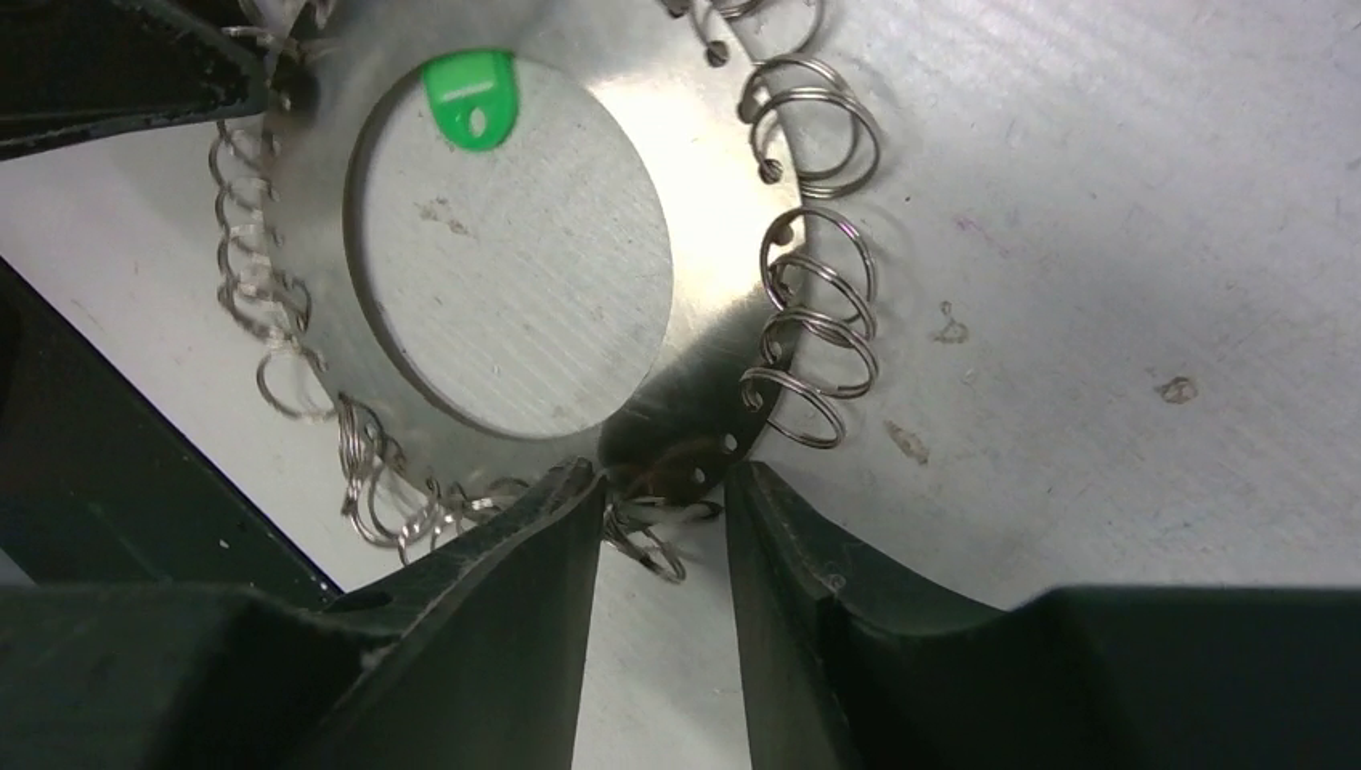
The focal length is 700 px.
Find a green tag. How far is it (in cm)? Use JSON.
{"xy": [469, 100], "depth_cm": 15.0}
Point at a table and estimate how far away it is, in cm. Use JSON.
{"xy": [1092, 241], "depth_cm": 11.4}
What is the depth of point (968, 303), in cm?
12.4
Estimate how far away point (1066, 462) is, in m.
0.125
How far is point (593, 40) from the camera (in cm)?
13.6
